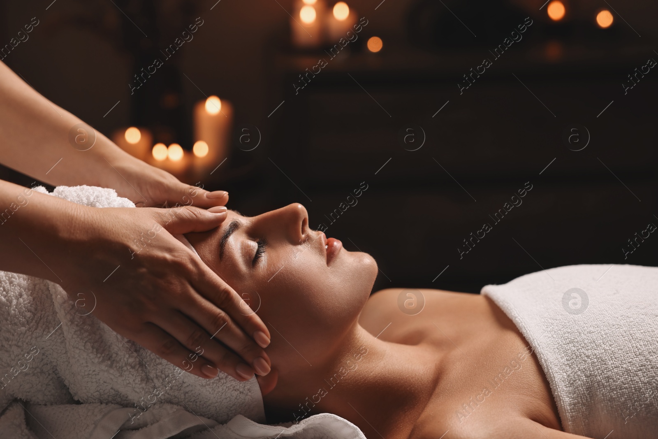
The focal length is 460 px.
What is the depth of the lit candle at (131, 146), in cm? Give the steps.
Edges: (112, 135), (150, 156)
Real span ~ 20.3 cm
Apparent span = sqrt((150 - 112)**2 + (156 - 135)**2) = 43 px
Distance = focal length * real span / apparent span = 460 * 20.3 / 43 = 217.2 cm
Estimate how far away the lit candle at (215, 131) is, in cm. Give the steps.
Edges: (209, 96), (209, 172)
Real span ~ 34.2 cm
Apparent span = 172 - 96 = 76 px
Distance = focal length * real span / apparent span = 460 * 34.2 / 76 = 207.0 cm
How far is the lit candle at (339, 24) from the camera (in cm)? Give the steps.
Edges: (353, 11), (328, 39)
Real span ~ 17.9 cm
Apparent span = sqrt((353 - 328)**2 + (39 - 11)**2) = 38 px
Distance = focal length * real span / apparent span = 460 * 17.9 / 38 = 216.7 cm
